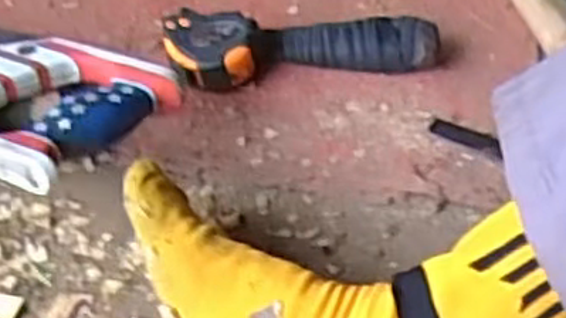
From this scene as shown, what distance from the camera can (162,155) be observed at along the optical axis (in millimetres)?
651

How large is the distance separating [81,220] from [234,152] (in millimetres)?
113

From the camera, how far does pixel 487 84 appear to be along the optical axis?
70.7 cm

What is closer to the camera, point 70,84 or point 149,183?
point 149,183

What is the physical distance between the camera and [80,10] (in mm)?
766

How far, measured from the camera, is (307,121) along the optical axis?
2.208 ft

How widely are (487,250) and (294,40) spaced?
29.7 centimetres

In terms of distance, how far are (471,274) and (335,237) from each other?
165 millimetres

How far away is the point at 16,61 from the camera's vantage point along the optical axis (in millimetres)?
607

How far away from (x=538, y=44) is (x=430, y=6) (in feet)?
0.319

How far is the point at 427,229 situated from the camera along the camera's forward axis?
0.620 metres

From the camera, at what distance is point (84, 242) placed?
1.968 ft

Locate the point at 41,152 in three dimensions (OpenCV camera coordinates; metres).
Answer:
(-0.136, -0.004, 0.548)

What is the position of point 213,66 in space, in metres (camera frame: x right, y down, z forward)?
(-0.049, -0.066, 0.677)

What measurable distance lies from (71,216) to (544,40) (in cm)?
37.5

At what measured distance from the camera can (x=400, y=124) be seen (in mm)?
676

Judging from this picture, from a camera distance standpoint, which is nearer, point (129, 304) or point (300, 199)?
point (129, 304)

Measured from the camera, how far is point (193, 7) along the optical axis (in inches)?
30.93

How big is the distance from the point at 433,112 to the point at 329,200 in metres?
0.110

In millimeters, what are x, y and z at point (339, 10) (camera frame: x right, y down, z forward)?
(47, -123, 786)

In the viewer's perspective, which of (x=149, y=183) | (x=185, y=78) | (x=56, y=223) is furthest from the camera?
(x=185, y=78)

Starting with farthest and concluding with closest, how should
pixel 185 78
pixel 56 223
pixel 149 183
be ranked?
pixel 185 78 > pixel 56 223 > pixel 149 183
